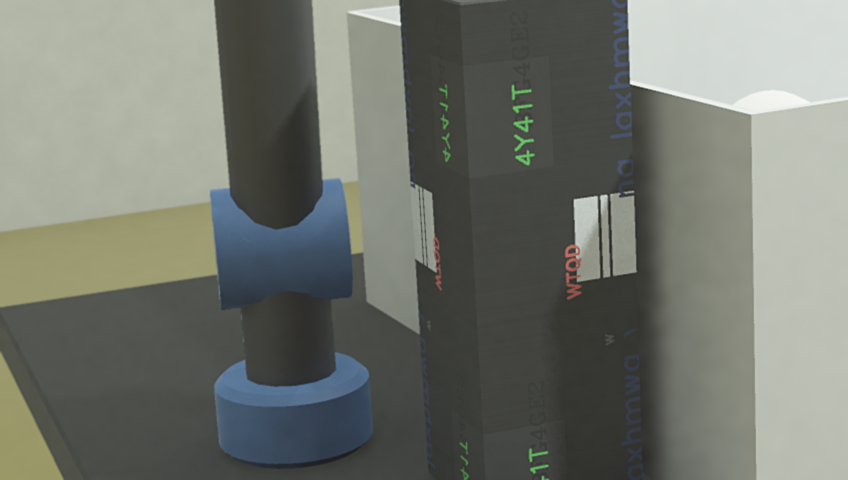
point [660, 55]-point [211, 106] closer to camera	point [660, 55]
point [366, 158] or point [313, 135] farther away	point [366, 158]
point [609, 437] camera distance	0.743 m
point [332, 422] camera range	0.808 m
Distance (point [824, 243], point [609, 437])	0.123 m
